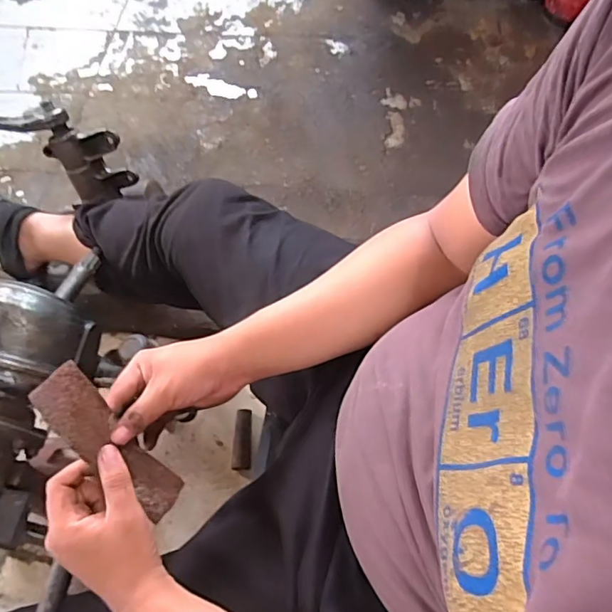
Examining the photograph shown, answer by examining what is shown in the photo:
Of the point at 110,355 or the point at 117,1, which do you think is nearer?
the point at 110,355

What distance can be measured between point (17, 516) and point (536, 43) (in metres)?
1.318

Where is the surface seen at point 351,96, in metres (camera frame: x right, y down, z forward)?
(0.106, -0.491, 1.196)

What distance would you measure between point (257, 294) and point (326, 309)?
0.146 m

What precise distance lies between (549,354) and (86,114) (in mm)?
1260

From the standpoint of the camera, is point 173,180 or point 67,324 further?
point 173,180

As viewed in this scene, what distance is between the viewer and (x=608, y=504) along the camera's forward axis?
0.198 metres

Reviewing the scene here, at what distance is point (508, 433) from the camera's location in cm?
28.6

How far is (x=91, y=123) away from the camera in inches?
47.97

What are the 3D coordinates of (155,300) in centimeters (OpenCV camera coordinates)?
(-25.1, -0.9, 85.2)

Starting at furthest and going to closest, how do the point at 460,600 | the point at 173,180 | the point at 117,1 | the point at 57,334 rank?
the point at 117,1, the point at 173,180, the point at 57,334, the point at 460,600

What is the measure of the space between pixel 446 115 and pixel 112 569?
3.513ft

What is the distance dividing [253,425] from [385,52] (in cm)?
93.1

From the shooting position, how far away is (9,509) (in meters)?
0.591

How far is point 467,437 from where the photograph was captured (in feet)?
1.053

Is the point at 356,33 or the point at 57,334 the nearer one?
the point at 57,334

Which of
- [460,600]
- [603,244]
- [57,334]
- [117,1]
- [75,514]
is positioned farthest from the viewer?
[117,1]

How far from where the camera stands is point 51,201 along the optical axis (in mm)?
1133

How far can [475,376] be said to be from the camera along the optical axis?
1.088 feet

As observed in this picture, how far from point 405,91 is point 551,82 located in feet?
3.068

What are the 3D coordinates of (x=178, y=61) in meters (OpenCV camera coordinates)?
(-0.324, -0.619, 1.294)

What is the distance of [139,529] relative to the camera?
43.8 cm

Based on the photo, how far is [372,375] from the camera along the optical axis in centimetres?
43.5
